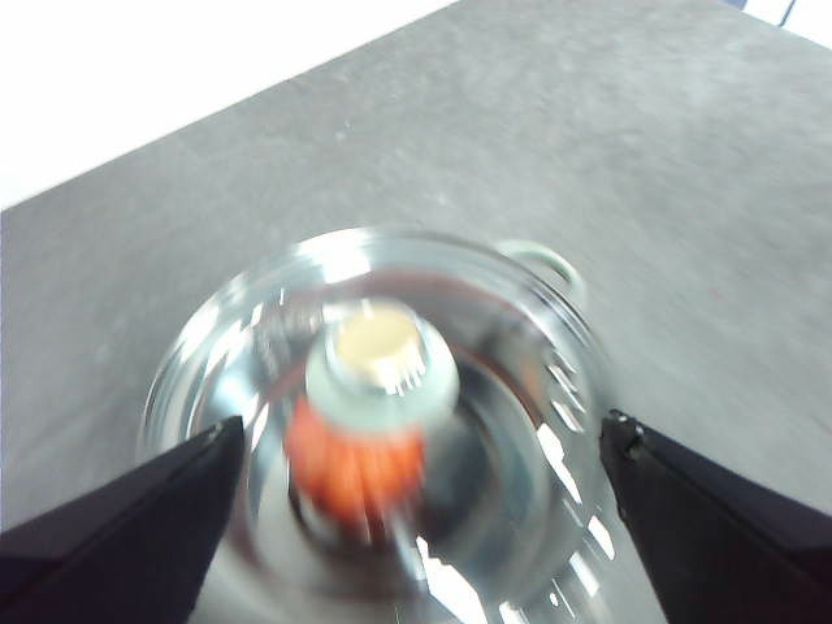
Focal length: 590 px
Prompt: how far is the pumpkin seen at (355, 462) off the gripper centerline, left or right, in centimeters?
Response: 3.6 left

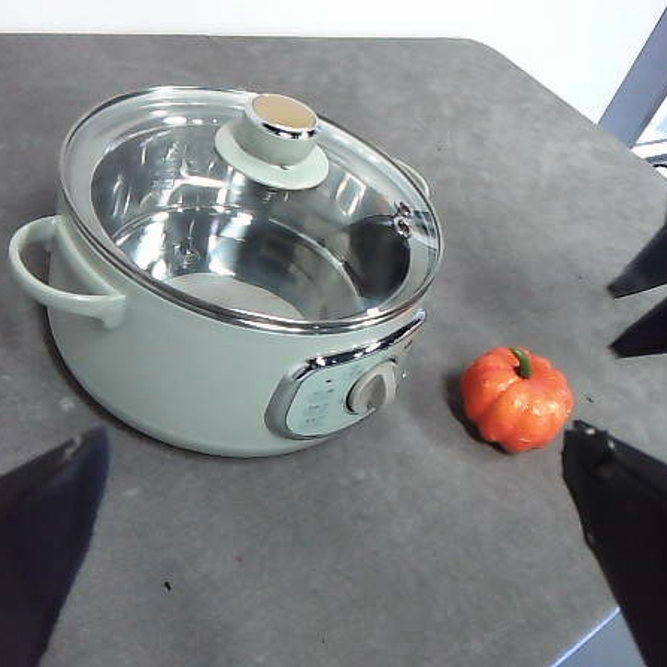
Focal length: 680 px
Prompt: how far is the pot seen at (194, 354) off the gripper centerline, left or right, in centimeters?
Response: 7.7 left

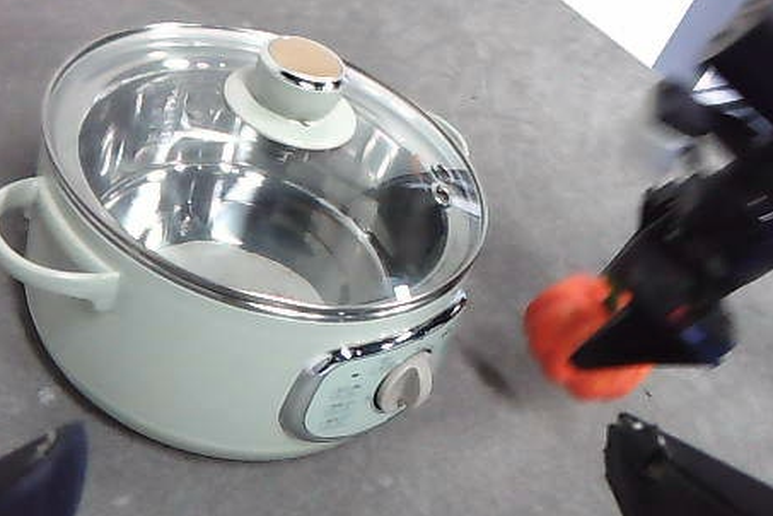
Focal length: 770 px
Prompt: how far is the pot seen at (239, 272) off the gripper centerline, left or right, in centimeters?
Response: 7.6 left

